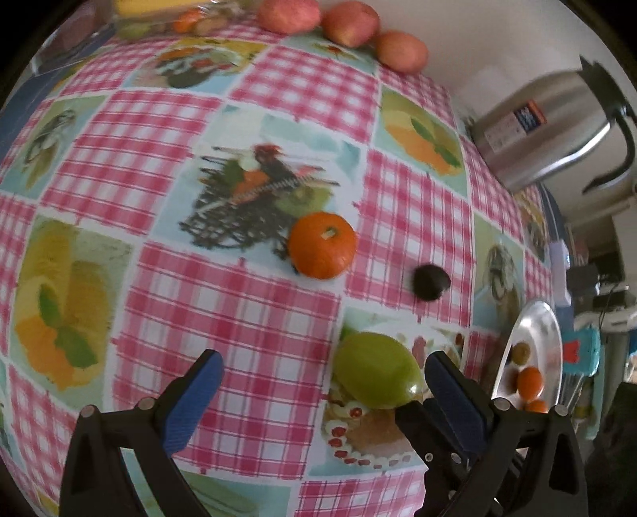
**Which is closer to where the photo was taken from, the surface at column 512, row 349 or the surface at column 446, row 108? Use a full sentence.**
Between the surface at column 512, row 349 and the surface at column 446, row 108, the one more in the foreground is the surface at column 512, row 349.

**Which is closer to where the photo was taken from, the surface at column 471, row 135 or the surface at column 471, row 283? Use a full sentence.**
Between the surface at column 471, row 135 and the surface at column 471, row 283, the one more in the foreground is the surface at column 471, row 283.

**Which is closer to where the photo was taken from, the surface at column 250, row 482 or the surface at column 488, row 176? Use a full sentence.**
Between the surface at column 250, row 482 and the surface at column 488, row 176, the one more in the foreground is the surface at column 250, row 482.

**Q: distance between the surface at column 471, row 135 and the surface at column 218, row 275? Use a full sentence.**
The direct distance between the surface at column 471, row 135 and the surface at column 218, row 275 works out to 36.4 centimeters.

**distance camera the surface at column 218, row 275
Use a full sentence.**
The surface at column 218, row 275 has a depth from the camera of 12.6 centimeters.

